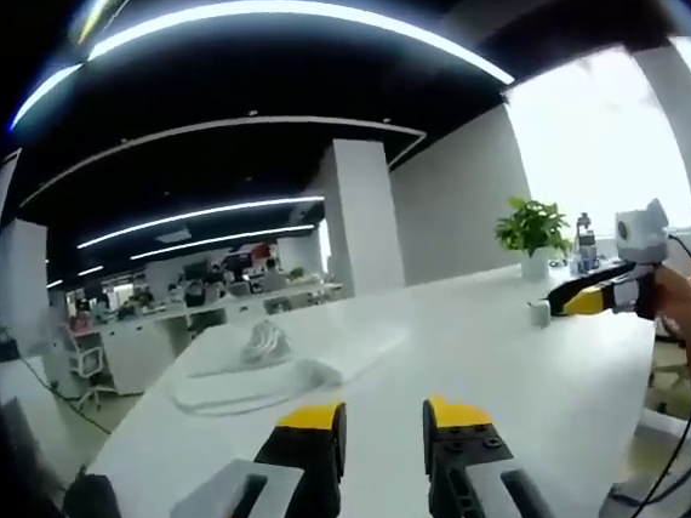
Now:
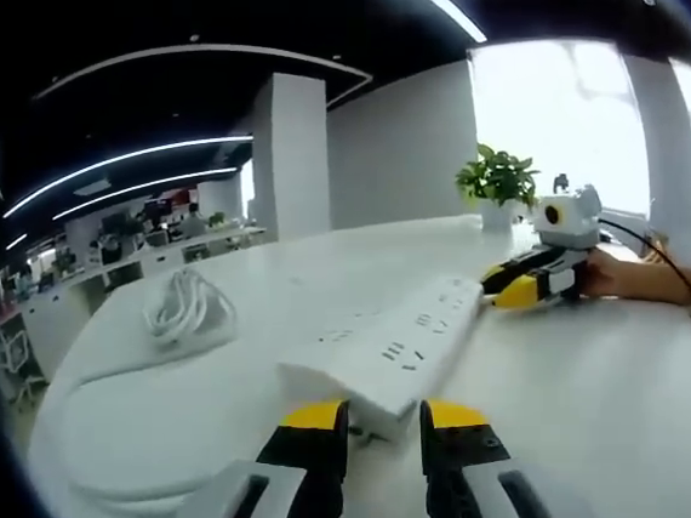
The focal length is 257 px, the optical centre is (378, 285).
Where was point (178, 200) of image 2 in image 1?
[258, 254]
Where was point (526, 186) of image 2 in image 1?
[552, 232]
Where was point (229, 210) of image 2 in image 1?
[309, 265]
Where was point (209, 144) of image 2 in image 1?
[283, 204]
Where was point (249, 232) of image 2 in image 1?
[328, 287]
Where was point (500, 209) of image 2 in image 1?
[531, 259]
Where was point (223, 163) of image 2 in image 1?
[299, 221]
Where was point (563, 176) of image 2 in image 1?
[584, 215]
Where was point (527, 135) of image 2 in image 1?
[571, 169]
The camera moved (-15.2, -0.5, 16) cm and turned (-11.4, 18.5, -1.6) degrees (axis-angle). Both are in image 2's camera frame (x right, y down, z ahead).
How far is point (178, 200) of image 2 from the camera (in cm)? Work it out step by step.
Match in image 1: (258, 254)
Lens distortion: too large to triangulate
Depth ≈ 382.4 cm
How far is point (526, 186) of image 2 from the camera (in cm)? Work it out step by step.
Match in image 1: (552, 232)
Lens distortion: too large to triangulate
Depth ≈ 86.2 cm
